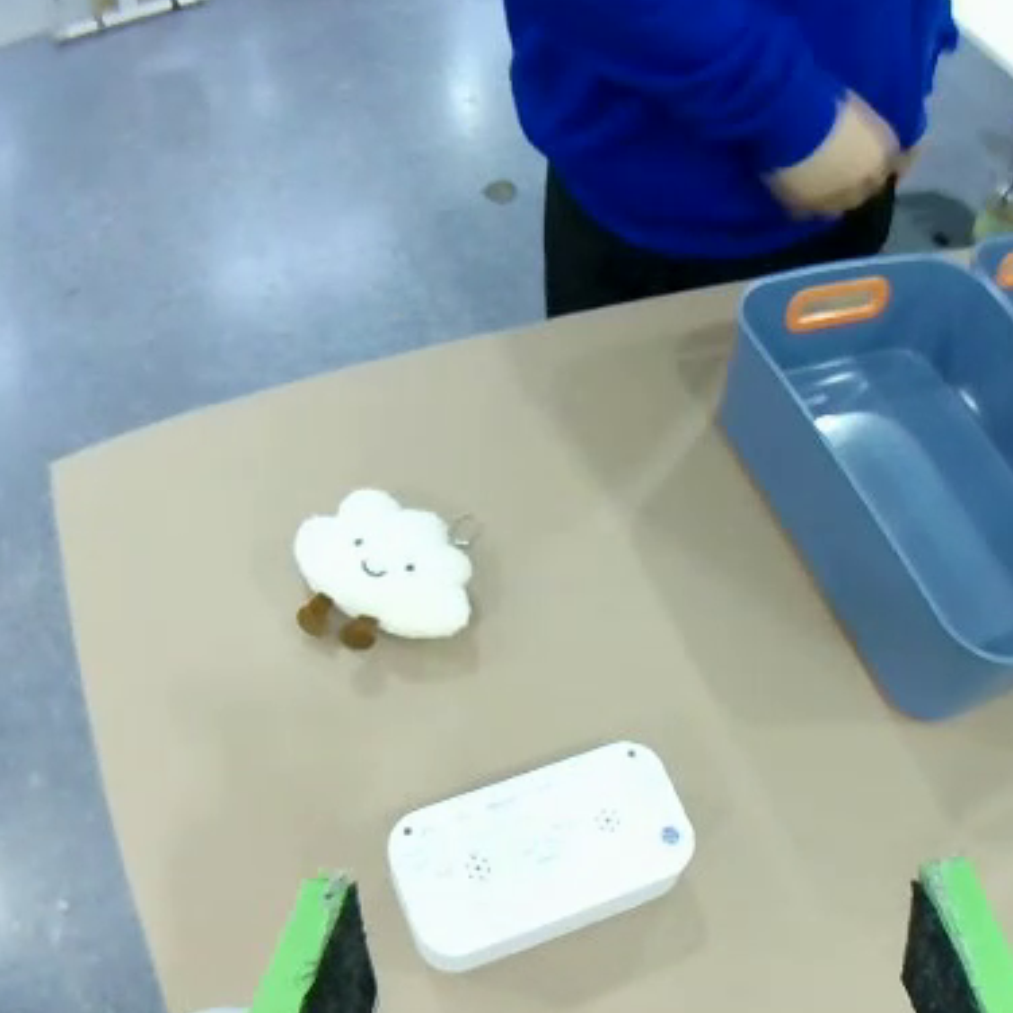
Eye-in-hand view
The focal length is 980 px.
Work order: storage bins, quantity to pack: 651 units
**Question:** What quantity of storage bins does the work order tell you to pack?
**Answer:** 651 units

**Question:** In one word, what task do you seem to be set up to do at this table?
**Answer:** Sorting

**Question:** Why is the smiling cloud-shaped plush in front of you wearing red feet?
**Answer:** Its feet are brown, not red.

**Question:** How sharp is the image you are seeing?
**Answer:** Soft and slightly blurry

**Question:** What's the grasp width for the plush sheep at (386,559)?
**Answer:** 3.5 in

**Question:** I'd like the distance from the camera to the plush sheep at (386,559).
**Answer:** 19.6 in

